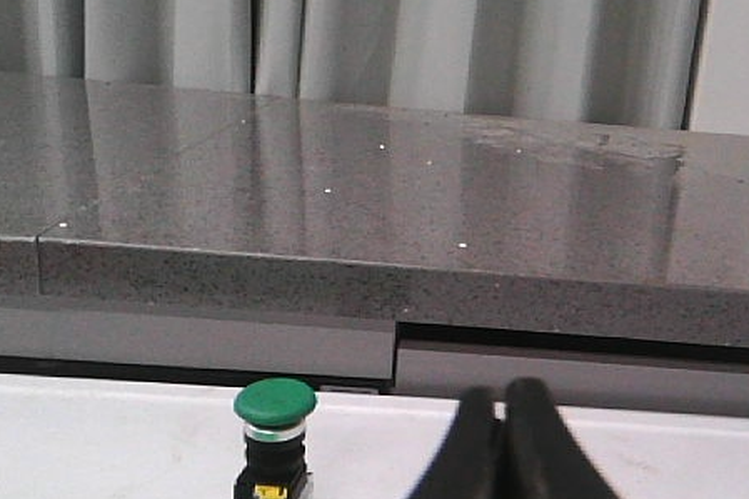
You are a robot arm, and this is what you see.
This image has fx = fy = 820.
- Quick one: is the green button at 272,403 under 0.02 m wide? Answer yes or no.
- no
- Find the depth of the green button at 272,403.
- about 39.6 cm
